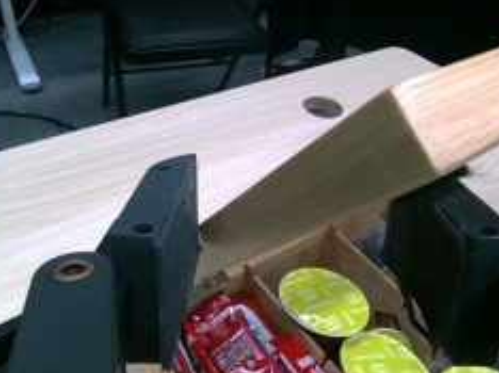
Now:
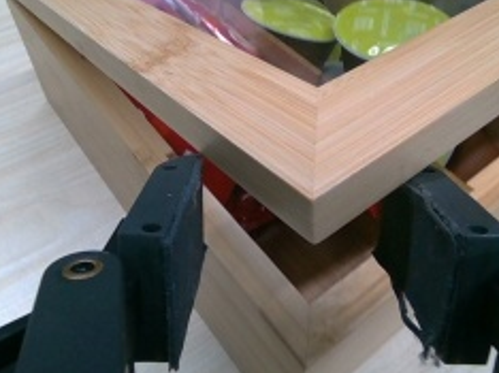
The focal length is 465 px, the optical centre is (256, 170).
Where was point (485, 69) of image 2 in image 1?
out of view
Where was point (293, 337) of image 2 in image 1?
out of view
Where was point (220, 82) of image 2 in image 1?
out of view
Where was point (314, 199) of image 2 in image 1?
out of view
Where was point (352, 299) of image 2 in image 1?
out of view
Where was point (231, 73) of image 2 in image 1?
out of view
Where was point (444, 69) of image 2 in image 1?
out of view
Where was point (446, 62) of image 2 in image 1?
out of view
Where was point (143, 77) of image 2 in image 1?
out of view
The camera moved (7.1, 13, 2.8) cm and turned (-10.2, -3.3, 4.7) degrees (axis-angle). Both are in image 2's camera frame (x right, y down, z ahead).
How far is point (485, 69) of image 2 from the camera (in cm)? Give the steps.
In image 1: out of view, so can't triangulate
Depth ≈ 10.1 cm
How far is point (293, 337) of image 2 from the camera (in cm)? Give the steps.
In image 1: out of view, so can't triangulate
Depth ≈ 11.8 cm
